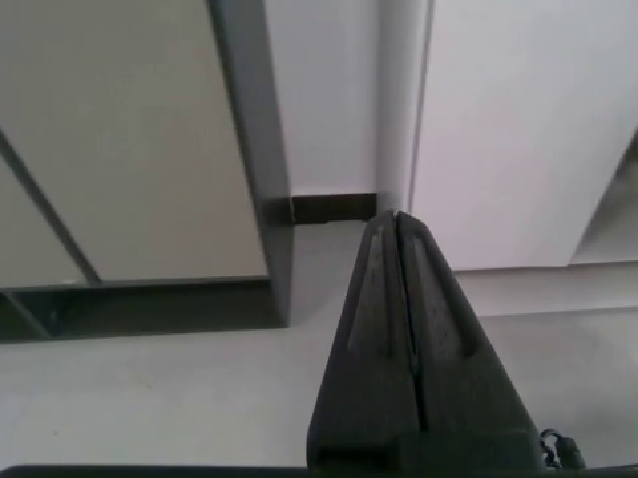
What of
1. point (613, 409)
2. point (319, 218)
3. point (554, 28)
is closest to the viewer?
point (554, 28)

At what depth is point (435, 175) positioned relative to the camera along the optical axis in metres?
0.57

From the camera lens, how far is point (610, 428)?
0.63m

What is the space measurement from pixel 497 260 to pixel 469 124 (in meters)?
0.26

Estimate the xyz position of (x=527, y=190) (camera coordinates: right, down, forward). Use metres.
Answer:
(0.287, -0.067, 0.576)

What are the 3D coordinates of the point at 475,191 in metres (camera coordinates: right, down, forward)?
(0.215, -0.065, 0.582)

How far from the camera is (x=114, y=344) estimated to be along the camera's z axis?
80.8 centimetres

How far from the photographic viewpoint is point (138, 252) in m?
0.66

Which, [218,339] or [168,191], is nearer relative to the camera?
[168,191]

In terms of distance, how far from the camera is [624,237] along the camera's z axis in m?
0.70

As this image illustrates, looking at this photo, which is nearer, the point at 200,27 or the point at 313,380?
the point at 200,27

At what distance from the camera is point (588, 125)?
1.652ft

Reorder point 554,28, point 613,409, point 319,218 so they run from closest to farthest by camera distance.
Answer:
point 554,28, point 613,409, point 319,218

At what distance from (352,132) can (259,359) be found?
46.0cm

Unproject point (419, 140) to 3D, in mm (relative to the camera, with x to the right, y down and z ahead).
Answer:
(126, -123, 535)

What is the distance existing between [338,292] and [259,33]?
1.544 feet

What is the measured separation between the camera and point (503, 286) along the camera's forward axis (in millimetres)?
782

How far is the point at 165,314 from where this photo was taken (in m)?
0.81

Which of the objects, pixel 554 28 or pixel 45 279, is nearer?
pixel 554 28

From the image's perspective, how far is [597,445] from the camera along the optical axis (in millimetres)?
616

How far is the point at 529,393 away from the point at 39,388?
810 millimetres

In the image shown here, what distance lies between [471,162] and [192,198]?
37.0cm

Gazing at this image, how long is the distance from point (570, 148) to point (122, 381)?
0.78 metres
